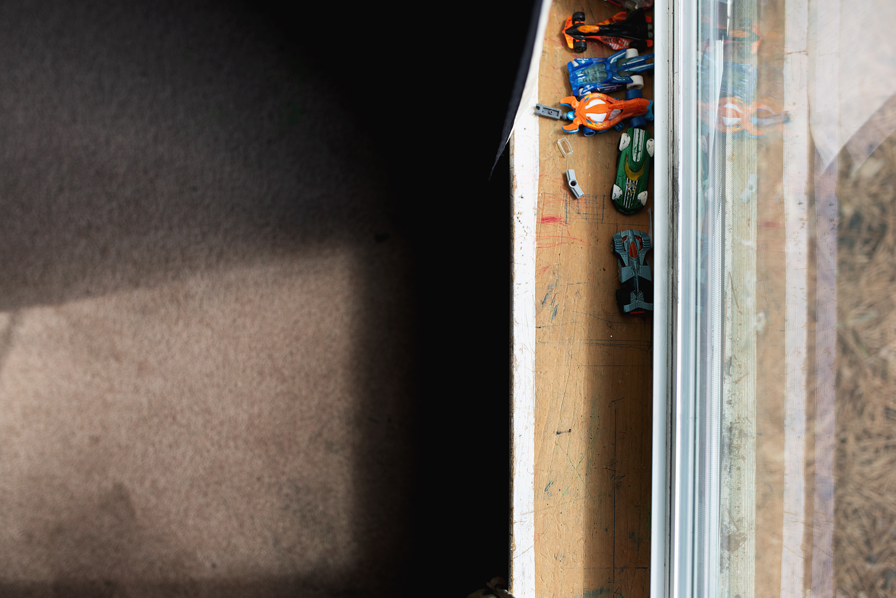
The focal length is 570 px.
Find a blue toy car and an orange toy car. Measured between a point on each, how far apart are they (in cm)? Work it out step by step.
Blue toy car: at (608, 72), depth ~ 46.3 cm
Orange toy car: at (602, 111), depth ~ 45.5 cm
Difference in the image plane ~ 3.5 cm
Depth difference = 46.3 - 45.5 = 0.8 cm
Straight-line distance = sqrt(difference in the image plane**2 + depth difference**2) = sqrt(3.5**2 + 0.8**2) = 3.6 cm
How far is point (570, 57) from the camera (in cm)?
46.7
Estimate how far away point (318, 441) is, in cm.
63.2
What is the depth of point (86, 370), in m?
0.637
